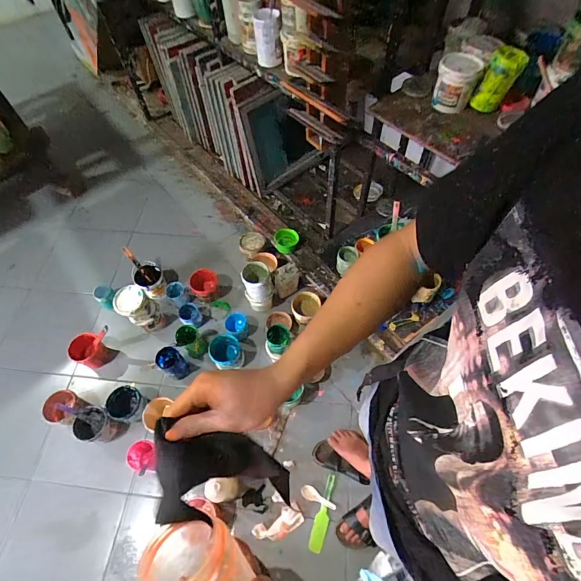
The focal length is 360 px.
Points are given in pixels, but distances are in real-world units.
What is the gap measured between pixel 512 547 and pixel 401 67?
133.8 cm

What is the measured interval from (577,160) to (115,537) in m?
1.63

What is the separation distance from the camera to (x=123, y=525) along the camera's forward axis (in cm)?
128.6

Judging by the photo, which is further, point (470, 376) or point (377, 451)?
point (377, 451)

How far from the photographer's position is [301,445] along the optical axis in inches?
53.57

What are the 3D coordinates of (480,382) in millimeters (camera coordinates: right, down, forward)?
(150, 72, 281)

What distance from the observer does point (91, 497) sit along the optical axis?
50.27 inches

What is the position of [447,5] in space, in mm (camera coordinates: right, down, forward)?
(483, -878, 1098)

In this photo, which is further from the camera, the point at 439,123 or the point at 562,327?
the point at 439,123

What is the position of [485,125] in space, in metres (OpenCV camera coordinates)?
(0.622, -0.527, 1.136)

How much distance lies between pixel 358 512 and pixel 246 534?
1.281 ft

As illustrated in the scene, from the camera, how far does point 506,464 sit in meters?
0.24

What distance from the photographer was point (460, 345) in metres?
0.33

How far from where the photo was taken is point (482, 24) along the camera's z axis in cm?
103.2

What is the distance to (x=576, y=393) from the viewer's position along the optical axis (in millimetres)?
188

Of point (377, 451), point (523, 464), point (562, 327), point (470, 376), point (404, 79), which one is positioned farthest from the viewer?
point (404, 79)

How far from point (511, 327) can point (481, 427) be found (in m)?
0.09

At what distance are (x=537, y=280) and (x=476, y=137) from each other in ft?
3.70

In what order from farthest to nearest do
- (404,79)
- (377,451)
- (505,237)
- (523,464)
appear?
(404,79) > (377,451) > (505,237) > (523,464)

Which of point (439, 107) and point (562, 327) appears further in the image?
point (439, 107)

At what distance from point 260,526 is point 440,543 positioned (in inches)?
41.76

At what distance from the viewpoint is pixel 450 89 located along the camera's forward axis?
1.05 m

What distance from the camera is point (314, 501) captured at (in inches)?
50.03
